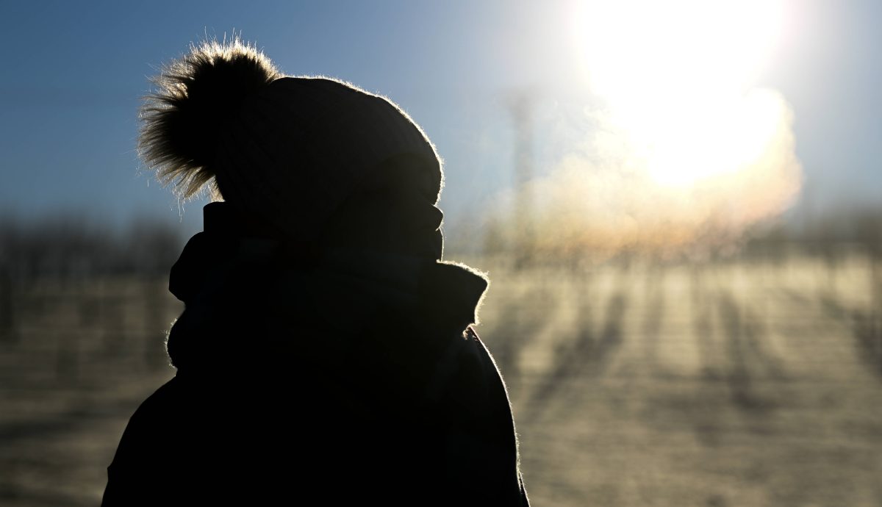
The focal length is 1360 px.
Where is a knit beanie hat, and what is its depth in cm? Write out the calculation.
Position in the image: (273, 136)
Edges: (141, 109), (440, 170)
Apparent size = √((440 - 141)² + (170 - 109)²) = 305 px
True size ≈ 30.0 cm
Distance = focal length × true size / apparent size = 1360 × 30.0 / 305 = 133.8 cm
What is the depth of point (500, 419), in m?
1.302
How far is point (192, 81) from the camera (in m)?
1.431
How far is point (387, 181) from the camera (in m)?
1.315
